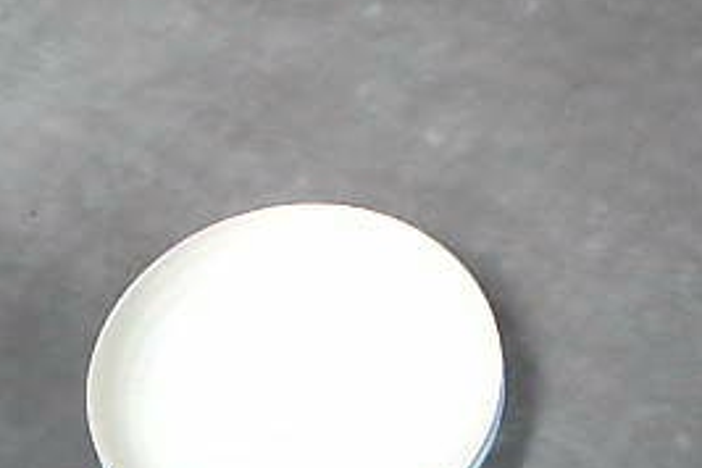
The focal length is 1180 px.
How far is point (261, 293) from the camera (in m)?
0.631
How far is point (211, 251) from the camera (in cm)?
64.8
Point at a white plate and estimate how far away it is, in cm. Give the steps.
Position in the image: (298, 374)
Opposite edges: (88, 387), (503, 387)
Span in the image = 503 - 88 = 415 px
Actual span ≈ 20.4 cm
Depth = focal length · actual span / span in the image = 1180 · 20.4 / 415 = 58.0 cm
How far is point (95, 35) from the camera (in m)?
0.828
